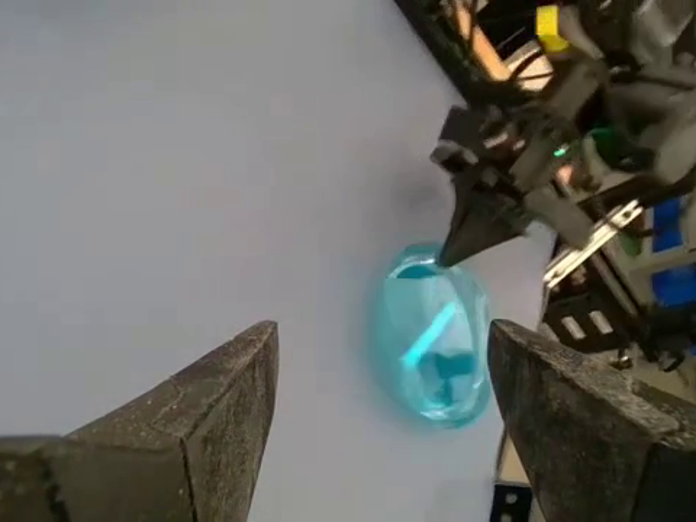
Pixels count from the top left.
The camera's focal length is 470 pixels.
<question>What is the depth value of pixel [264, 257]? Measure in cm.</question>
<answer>33.4</answer>
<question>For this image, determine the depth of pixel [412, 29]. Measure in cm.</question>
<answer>58.3</answer>
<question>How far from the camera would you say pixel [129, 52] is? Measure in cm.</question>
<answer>31.8</answer>
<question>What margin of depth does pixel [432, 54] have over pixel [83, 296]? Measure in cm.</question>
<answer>34.5</answer>
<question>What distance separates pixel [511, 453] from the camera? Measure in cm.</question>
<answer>44.0</answer>
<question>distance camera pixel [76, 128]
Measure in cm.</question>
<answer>27.7</answer>
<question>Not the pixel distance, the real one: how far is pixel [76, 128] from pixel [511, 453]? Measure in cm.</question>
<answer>44.1</answer>
